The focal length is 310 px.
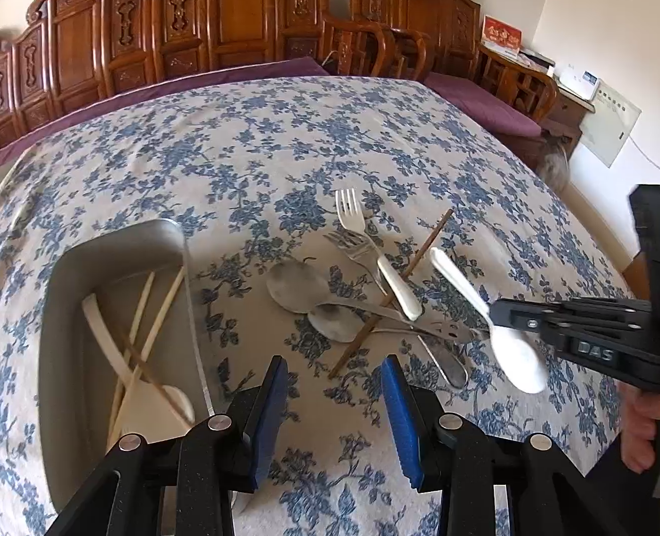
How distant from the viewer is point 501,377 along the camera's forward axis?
0.211 metres

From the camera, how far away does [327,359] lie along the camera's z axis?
0.694ft

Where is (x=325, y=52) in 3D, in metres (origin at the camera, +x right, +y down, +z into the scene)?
(-0.023, -0.877, 1.033)

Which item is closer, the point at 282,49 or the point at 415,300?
the point at 415,300

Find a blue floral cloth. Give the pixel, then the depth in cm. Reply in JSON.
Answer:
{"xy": [287, 145], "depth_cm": 38.6}

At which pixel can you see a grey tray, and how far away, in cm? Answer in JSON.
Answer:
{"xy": [80, 324], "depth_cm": 19.4}

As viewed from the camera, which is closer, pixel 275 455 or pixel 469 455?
pixel 469 455

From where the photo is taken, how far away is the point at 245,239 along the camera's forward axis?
0.902 feet

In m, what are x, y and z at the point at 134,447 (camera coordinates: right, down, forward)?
(-0.053, 0.047, 0.060)

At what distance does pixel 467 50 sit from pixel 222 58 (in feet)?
3.853

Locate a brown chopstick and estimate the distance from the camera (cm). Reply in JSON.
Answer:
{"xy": [387, 301], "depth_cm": 24.7}

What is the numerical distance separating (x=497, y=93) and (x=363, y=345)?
1.507 m

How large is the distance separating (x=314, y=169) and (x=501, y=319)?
262 millimetres

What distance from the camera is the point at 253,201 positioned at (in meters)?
0.309

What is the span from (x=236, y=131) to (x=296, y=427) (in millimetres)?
398

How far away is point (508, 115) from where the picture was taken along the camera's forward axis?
0.928m

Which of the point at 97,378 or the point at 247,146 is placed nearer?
the point at 97,378

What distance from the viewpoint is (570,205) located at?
4.575 feet

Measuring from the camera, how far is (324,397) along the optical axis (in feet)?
0.637

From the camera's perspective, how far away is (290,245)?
0.275m
